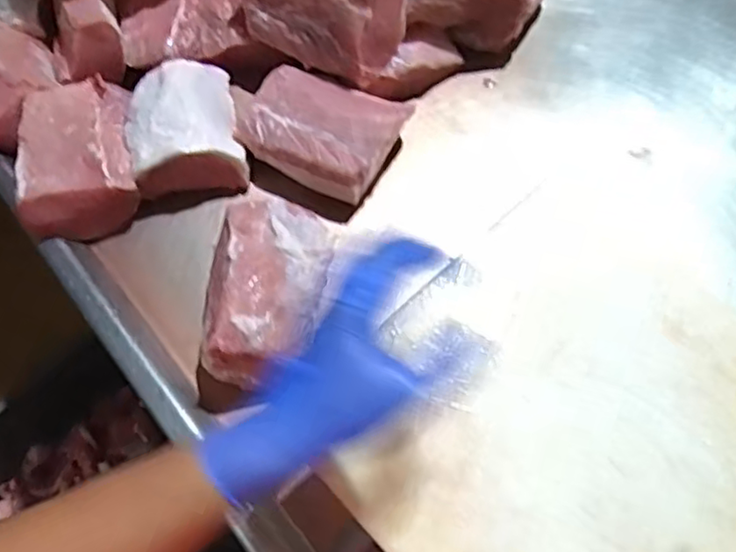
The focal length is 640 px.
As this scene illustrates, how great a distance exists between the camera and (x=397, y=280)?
0.395 meters

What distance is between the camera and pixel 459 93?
29.48 inches

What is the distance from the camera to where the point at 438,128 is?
2.389 feet

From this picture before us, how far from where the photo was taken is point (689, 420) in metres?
0.454

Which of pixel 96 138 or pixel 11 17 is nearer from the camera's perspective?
pixel 96 138

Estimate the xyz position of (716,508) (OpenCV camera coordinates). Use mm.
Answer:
(224, 150, 433)

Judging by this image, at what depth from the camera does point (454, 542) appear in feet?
1.376

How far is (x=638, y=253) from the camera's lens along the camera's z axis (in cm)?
67.6

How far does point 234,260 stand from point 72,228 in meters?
0.196

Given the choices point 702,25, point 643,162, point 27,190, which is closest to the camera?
point 27,190

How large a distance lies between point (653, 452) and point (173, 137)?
1.645ft

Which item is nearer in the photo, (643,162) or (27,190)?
(27,190)

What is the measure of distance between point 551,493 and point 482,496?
45 millimetres

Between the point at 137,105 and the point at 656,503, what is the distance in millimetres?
592

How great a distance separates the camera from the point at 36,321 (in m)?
1.610

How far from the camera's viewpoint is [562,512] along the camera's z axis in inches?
16.81

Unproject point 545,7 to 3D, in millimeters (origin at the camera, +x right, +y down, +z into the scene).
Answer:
(219, -333, 798)

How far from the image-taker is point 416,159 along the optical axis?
71.5 cm

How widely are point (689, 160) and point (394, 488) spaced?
0.504 meters

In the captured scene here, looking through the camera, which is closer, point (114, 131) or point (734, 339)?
point (734, 339)

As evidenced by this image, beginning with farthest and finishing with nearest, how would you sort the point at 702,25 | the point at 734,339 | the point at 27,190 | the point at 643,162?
1. the point at 702,25
2. the point at 643,162
3. the point at 27,190
4. the point at 734,339

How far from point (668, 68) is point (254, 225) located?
51.6 cm

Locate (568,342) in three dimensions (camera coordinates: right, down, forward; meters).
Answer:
(0.144, 0.048, 0.476)
